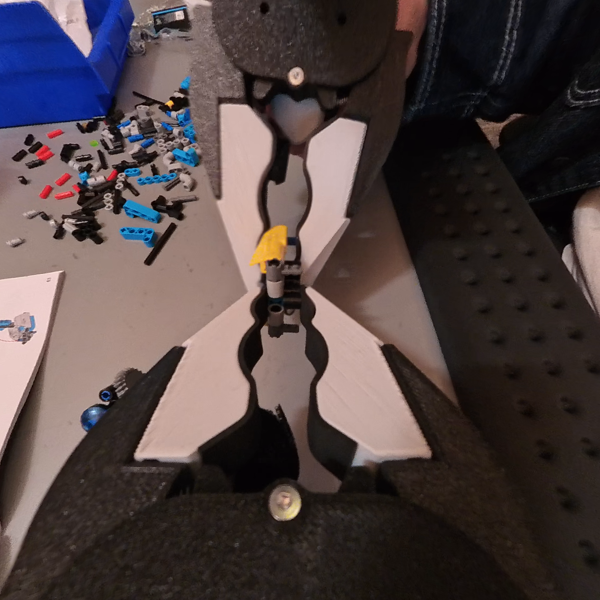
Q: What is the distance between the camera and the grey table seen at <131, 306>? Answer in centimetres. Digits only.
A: 22.2
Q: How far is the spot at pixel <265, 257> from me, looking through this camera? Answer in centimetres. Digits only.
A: 12.5
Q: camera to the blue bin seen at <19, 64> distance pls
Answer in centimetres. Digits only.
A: 29.0
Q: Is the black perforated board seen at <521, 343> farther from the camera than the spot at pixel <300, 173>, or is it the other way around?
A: spot at pixel <300, 173>
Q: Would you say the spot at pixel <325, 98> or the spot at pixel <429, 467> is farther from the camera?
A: spot at pixel <325, 98>
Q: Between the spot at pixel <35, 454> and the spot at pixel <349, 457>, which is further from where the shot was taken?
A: spot at pixel <35, 454>
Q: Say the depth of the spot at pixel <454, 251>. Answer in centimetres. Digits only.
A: 21.9
